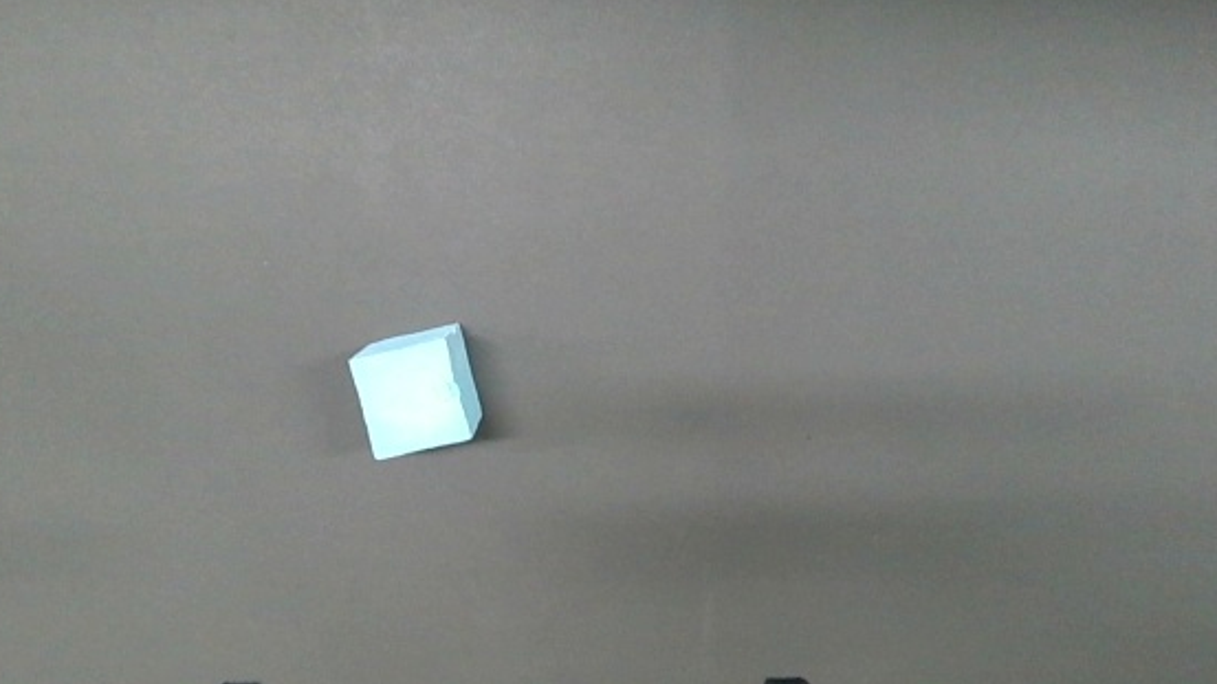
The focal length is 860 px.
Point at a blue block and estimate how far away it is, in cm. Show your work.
Pixel: (417, 388)
Endpoints: (361, 405), (473, 378)
Apparent size = sqrt((473 - 361)^2 + (405 - 378)^2) = 115 px
Actual size: about 6.6 cm
Distance = focal length * actual size / apparent size = 860 * 6.6 / 115 = 49.4 cm
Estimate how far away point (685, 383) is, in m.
0.548
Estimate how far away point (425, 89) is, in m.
0.508
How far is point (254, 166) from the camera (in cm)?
52.0
